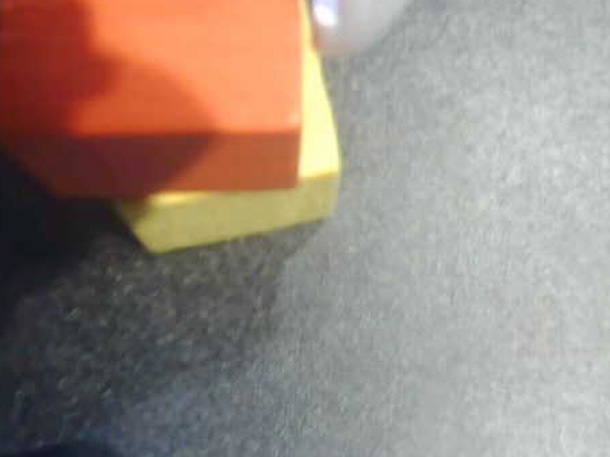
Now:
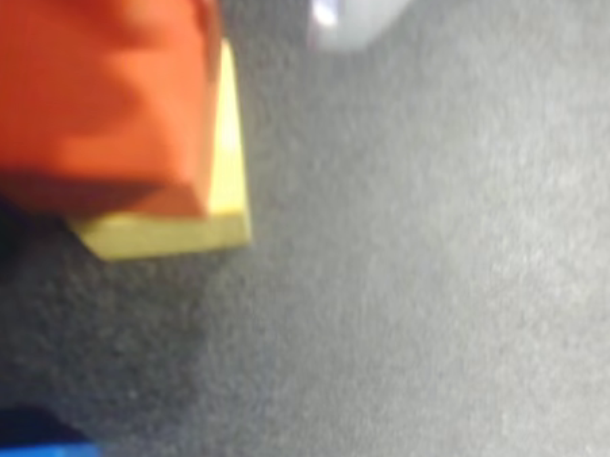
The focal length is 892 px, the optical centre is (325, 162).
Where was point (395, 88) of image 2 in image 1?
[479, 19]
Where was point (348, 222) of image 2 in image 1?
[443, 180]
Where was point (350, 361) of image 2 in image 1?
[466, 346]
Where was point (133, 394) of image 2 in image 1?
[207, 412]
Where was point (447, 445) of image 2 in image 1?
[591, 435]
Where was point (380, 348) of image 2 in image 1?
[499, 327]
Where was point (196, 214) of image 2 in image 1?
[284, 179]
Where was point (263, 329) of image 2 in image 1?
[356, 318]
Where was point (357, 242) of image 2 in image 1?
[457, 203]
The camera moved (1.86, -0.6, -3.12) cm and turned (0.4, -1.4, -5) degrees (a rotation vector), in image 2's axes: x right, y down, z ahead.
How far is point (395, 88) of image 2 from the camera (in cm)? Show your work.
Match in image 1: (479, 19)
Lens distortion: small
Without the rotation = (479, 19) rotated by (-0.4, 1.4, 5) degrees = (513, 40)
Disparity in x = 513 − 395 = 118 px
Pixels from centre = 513 − 325 = 188 px
Depth = (focal length × move right − pixels from centre × move ahead) ÷ disparity = (892 × 1.86 − 188 × (-3.12)) ÷ 118 = (1659.12 − (-586.56)) ÷ 118 = 2245.68 ÷ 118 = 19.0 cm
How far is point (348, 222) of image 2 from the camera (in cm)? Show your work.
Match in image 1: (443, 180)
Lens distortion: small
Without the rotation = (443, 180) rotated by (-0.4, 1.4, 5) degrees = (463, 198)
Disparity in x = 463 − 348 = 115 px
Pixels from centre = 463 − 325 = 138 px
Depth = (focal length × move right − pixels from centre × move ahead) ÷ disparity = (892 × 1.86 − 138 × (-3.12)) ÷ 115 = (1659.12 − (-430.56)) ÷ 115 = 2089.68 ÷ 115 = 18.2 cm
